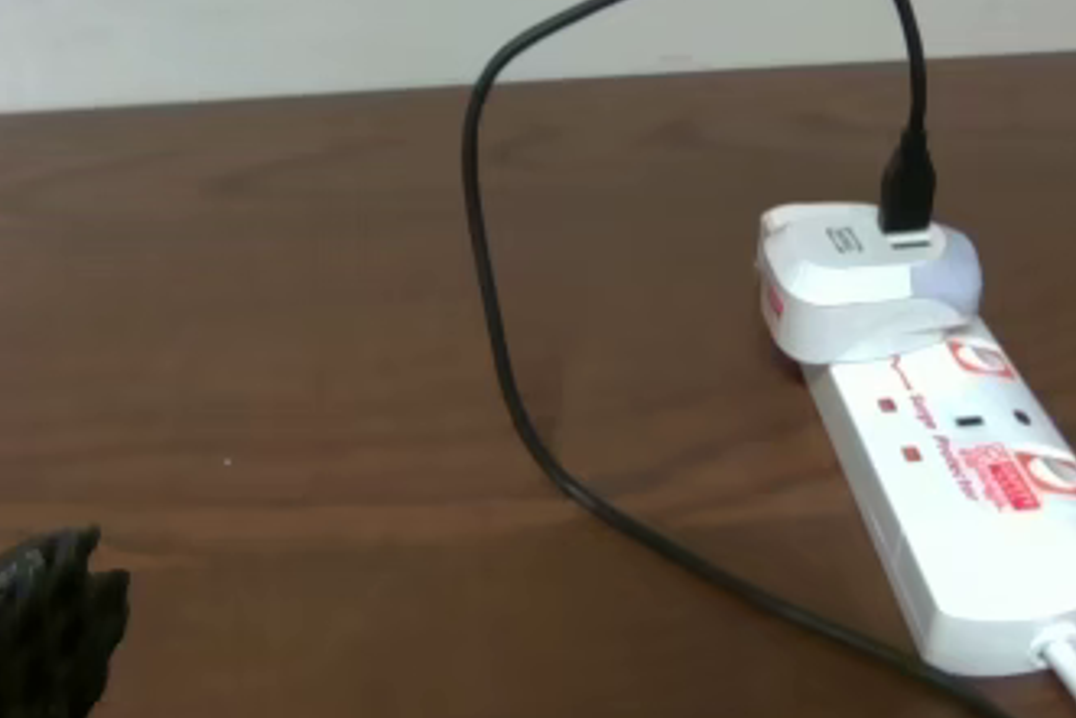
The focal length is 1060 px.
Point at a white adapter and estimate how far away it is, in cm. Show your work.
Position in the image: (869, 294)
Edge pixels: (762, 284), (980, 284)
Size in pixels = 980 − 762 = 218 px
Real size ≈ 7.1 cm
Depth = focal length × real size ÷ size in pixels = 1060 × 7.1 ÷ 218 = 34.5 cm
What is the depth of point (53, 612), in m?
0.088
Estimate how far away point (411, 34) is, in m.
0.600
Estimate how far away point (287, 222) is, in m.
0.487
